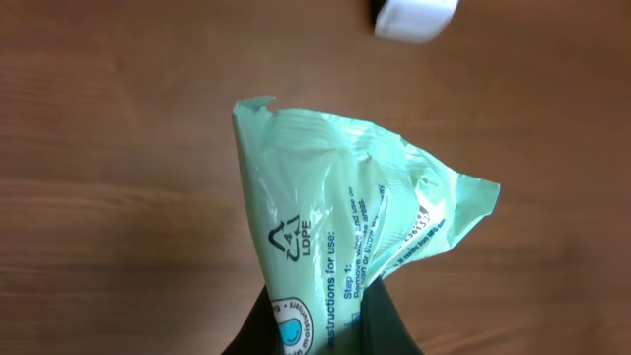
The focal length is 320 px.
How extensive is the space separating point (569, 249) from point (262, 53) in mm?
532

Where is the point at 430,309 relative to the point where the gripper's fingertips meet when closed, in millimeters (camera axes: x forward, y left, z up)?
(306, -144, -131)

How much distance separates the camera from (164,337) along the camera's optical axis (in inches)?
12.09

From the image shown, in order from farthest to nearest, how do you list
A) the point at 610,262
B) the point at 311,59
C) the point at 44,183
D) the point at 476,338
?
1. the point at 610,262
2. the point at 476,338
3. the point at 311,59
4. the point at 44,183

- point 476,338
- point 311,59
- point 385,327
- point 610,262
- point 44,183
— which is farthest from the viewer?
point 610,262

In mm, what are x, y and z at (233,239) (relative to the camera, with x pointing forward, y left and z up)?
(336, 88, -63)

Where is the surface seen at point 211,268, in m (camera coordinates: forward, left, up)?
(0.326, 0.108, -0.092)

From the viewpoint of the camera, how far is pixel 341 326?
0.07m

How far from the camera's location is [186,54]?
1.114 ft

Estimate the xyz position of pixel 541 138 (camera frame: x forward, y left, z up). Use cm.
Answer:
(49.3, -34.9, 6.2)

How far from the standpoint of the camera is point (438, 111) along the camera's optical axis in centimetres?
43.6

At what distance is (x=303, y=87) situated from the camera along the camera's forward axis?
0.38 meters

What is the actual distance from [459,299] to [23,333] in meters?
0.46

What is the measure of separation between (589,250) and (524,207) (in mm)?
149

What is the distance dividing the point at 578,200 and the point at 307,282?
0.61 metres

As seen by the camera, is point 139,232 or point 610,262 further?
point 610,262

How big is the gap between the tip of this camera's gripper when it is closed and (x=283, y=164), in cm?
4.3

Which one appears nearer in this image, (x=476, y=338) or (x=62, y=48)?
(x=62, y=48)

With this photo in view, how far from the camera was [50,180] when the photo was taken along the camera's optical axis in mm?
291

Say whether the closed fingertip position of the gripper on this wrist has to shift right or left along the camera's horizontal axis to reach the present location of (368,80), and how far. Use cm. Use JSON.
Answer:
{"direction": "right", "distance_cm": 6.6}

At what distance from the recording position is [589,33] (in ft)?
1.82

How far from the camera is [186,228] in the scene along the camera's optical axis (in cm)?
32.3

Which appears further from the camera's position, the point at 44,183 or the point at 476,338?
the point at 476,338

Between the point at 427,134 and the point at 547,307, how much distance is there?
0.31 meters

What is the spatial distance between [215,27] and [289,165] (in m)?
0.34

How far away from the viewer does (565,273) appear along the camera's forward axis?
0.48 metres

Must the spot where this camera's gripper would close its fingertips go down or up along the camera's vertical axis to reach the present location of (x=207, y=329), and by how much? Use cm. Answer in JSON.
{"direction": "down", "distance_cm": 11.8}
